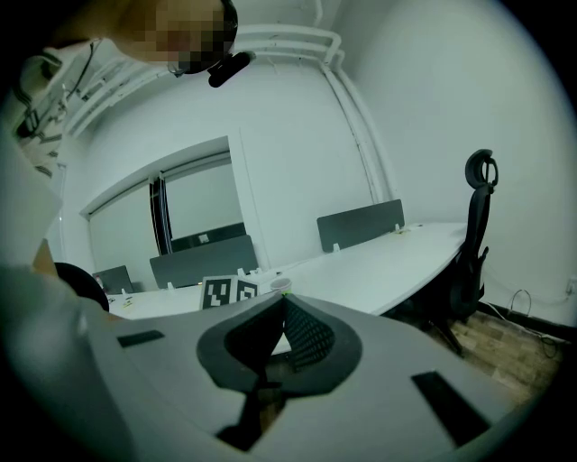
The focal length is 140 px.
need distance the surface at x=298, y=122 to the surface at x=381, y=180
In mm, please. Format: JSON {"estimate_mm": 886}
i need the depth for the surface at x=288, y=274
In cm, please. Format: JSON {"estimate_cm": 70.2}
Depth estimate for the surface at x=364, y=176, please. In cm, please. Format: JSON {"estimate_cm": 106.0}
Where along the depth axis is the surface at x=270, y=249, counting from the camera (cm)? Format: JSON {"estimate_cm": 93.2}
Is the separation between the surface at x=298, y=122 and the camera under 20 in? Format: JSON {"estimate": false}
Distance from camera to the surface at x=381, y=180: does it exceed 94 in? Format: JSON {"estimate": false}
